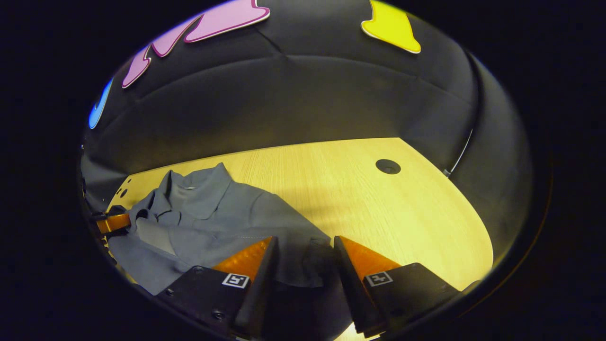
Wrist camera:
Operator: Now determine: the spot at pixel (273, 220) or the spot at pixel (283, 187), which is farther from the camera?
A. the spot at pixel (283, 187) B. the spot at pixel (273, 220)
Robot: A. the spot at pixel (283, 187)
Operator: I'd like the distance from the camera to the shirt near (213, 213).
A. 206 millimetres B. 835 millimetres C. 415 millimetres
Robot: A. 206 millimetres
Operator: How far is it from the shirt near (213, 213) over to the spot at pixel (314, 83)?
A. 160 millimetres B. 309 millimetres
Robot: B. 309 millimetres
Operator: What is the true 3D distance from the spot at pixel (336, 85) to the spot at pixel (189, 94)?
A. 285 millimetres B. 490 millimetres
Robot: A. 285 millimetres
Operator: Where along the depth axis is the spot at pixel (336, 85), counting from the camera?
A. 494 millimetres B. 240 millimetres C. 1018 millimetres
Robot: B. 240 millimetres
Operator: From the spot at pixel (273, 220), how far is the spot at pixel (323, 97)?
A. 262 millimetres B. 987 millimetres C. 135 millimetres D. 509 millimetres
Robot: A. 262 millimetres
